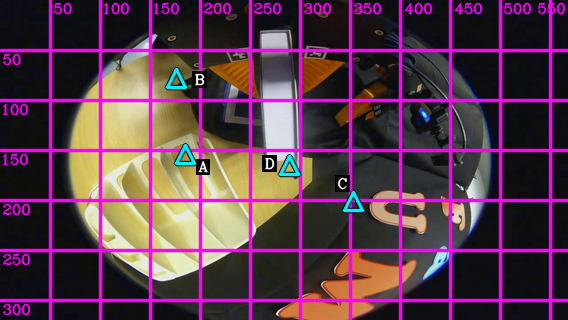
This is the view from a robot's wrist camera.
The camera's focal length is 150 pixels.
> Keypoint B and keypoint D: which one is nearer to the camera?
Keypoint B
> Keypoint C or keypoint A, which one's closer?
Keypoint A
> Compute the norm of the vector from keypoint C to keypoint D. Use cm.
Roughly 36.4 centimeters
